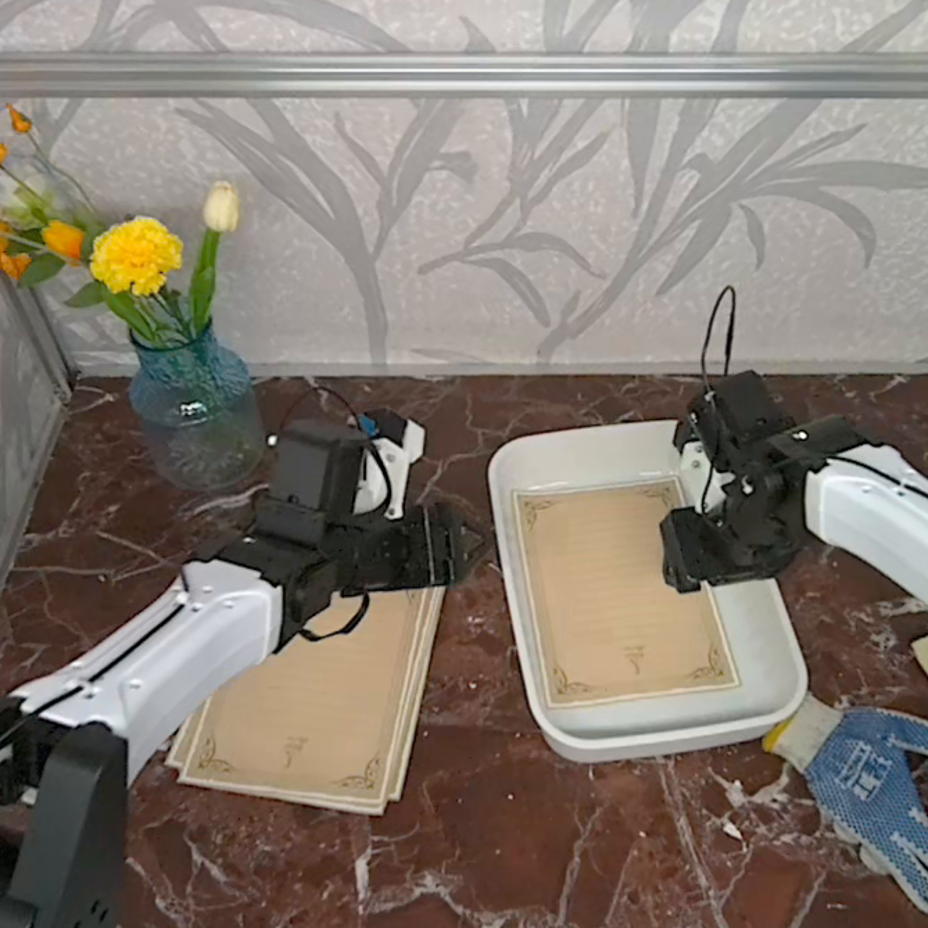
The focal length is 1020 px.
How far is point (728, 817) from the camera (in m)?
0.893
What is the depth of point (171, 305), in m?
0.971
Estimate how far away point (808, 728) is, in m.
0.936
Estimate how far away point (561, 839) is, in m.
0.881
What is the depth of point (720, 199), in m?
1.097
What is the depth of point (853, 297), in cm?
120.8
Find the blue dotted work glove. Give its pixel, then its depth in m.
(860, 762), 0.917 m
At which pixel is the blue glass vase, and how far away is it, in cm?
(193, 404), 103.8 cm
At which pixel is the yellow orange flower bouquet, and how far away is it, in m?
(27, 212), 1.017 m
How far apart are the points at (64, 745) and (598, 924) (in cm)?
52.6
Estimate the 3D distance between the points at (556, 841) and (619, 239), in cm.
63.5
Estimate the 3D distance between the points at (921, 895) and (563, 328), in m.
0.702
